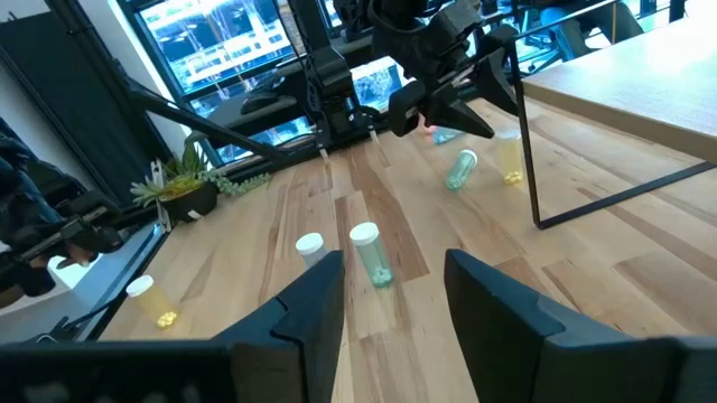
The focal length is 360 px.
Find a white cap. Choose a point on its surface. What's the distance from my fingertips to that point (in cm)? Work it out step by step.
Where the fingertips would meet: pixel (401, 263), depth ≈ 10.9 cm
White cap: pixel (364, 233), depth ≈ 33.3 cm
Forward = object depth - fingertip depth = 33.3 - 10.9 = 22.4 cm
Right of the fingertips ≈ -1.2 cm
Down from the fingertips ≈ 1.0 cm
Total distance = √(forward² + right² + down²) = √(22.4² + (-1.2)² + 1.0²) = 22.5 cm
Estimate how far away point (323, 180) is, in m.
0.631
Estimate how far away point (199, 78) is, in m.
3.348
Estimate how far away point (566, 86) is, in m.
0.245
